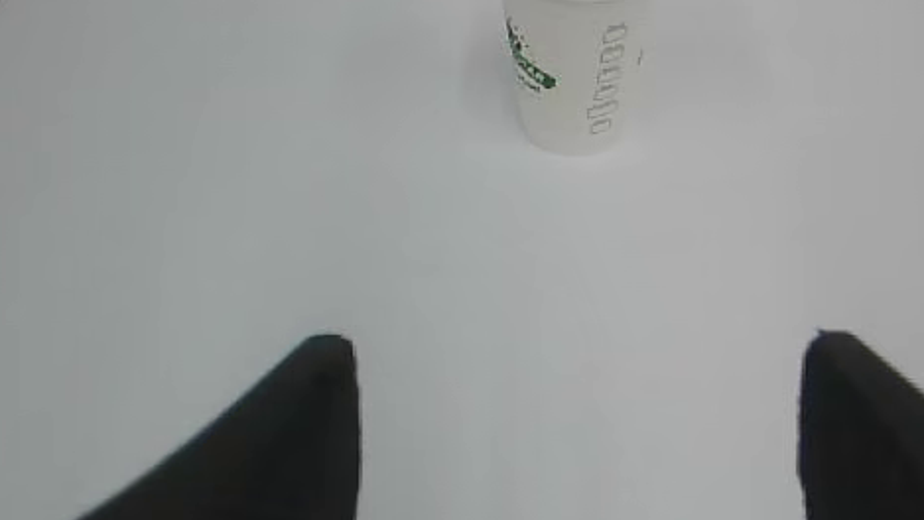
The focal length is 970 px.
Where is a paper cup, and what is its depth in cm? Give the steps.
Pixel: (580, 24)
Edge pixels: (506, 33), (649, 9)
Span in the image = √((649 - 506)² + (33 - 9)²) = 145 px
Physical span ≈ 7.1 cm
Depth = focal length × physical span / span in the image = 970 × 7.1 / 145 = 47.5 cm
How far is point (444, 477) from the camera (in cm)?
38.5
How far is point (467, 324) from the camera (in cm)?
43.7
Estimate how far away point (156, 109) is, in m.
0.536
